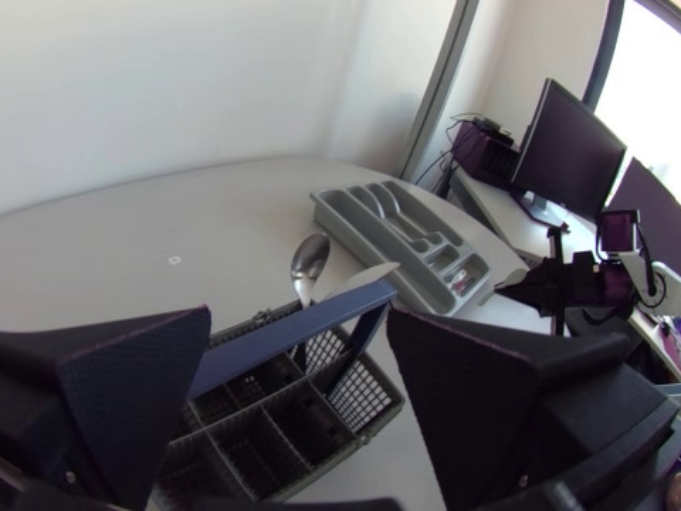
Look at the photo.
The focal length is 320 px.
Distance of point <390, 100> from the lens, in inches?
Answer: Estimated at 43.5 inches.
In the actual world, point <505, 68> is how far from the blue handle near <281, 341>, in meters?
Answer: Approximately 2.304 meters.
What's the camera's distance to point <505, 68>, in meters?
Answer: Depth: 1.692 meters.
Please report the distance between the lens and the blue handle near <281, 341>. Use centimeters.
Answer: It's roughly 16.8 centimeters from the lens.
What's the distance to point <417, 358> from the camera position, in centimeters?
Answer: It's about 8.9 centimeters away.
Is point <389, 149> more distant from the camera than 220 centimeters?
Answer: no
